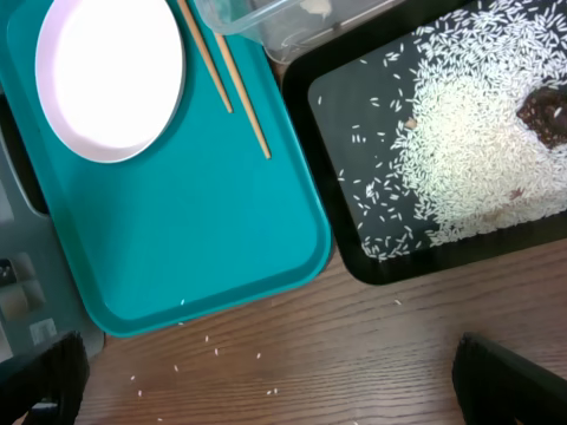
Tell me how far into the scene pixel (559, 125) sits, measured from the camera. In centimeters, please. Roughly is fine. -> Maybe 27cm.
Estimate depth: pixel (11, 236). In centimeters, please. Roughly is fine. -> I'd estimate 39cm.
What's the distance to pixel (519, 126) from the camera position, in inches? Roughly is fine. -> Close to 11in.
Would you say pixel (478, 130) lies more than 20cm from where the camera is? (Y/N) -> Y
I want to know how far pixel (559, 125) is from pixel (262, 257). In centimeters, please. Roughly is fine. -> My estimate is 25cm.
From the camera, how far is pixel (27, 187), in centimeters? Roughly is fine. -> Pixel (27, 187) sits about 42cm away.
